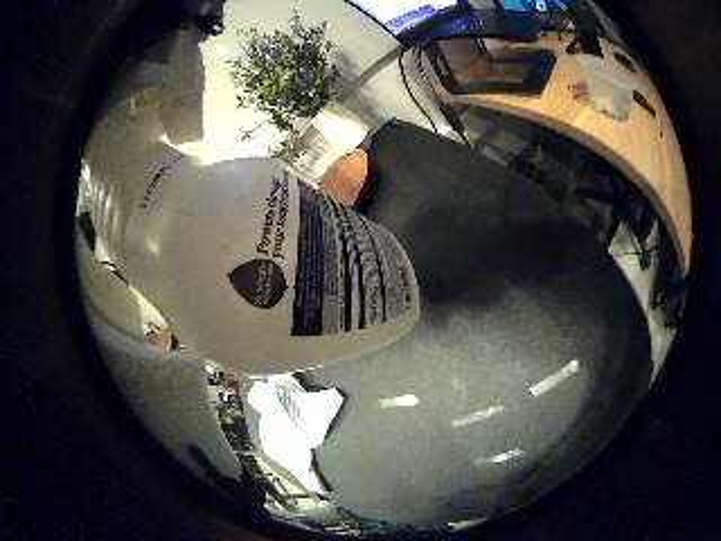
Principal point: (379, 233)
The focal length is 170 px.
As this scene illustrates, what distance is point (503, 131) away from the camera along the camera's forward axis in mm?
618

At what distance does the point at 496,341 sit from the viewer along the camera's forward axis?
0.360 feet

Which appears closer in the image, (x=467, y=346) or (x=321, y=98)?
(x=467, y=346)

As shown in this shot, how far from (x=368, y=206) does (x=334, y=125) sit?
22.2 cm

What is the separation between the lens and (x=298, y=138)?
429 millimetres

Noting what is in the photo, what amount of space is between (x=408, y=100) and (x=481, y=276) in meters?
0.57

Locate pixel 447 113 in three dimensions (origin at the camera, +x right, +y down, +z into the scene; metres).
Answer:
(0.120, -0.218, 0.270)

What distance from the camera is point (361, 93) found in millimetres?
425

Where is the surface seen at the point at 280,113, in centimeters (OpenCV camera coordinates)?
(-25.0, -27.8, 31.7)

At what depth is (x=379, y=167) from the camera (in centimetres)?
35.4

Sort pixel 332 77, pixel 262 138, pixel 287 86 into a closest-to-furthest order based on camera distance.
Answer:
pixel 287 86
pixel 332 77
pixel 262 138

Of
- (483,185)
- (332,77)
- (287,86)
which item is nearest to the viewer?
(483,185)

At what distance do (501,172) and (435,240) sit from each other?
11.6 centimetres

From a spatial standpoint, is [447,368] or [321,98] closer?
[447,368]

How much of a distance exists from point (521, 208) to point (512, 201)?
13 mm

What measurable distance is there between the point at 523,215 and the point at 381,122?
1.694 ft

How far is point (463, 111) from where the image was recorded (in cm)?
53.0

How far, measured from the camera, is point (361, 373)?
0.17 m

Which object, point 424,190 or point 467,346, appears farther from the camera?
point 424,190

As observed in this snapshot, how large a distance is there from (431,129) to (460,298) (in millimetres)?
608

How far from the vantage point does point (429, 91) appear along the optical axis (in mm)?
455

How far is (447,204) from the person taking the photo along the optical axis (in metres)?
0.21

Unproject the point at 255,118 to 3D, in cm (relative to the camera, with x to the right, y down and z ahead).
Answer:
(-37.7, -32.5, 36.0)
